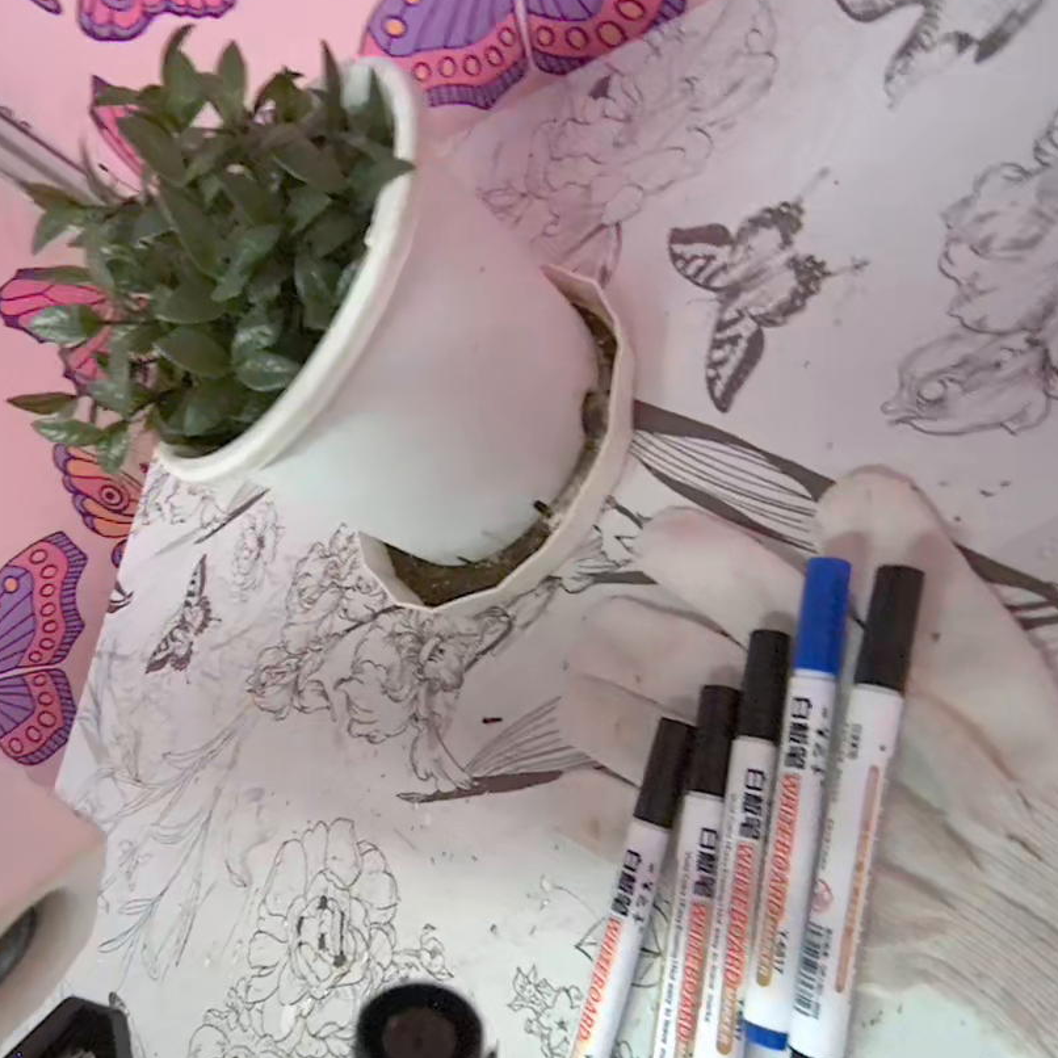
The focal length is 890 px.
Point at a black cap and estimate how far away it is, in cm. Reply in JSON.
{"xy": [769, 649], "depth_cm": 28.7}
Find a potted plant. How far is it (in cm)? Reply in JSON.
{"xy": [341, 348], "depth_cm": 28.8}
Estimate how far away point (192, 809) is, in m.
0.542
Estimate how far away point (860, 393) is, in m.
0.308
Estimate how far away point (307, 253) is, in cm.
30.6
